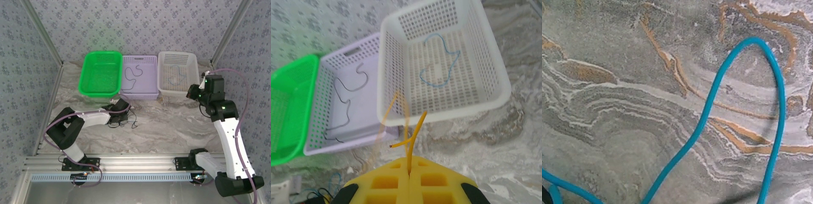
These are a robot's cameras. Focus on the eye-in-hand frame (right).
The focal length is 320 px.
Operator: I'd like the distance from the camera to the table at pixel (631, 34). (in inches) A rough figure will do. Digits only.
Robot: 4
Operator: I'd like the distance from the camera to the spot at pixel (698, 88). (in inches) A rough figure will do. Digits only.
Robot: 4
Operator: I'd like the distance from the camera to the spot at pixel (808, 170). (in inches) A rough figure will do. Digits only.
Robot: 4
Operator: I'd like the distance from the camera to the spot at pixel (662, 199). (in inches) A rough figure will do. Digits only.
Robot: 4
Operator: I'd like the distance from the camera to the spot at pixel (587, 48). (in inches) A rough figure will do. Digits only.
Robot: 4
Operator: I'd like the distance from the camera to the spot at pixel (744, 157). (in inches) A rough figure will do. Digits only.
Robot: 4
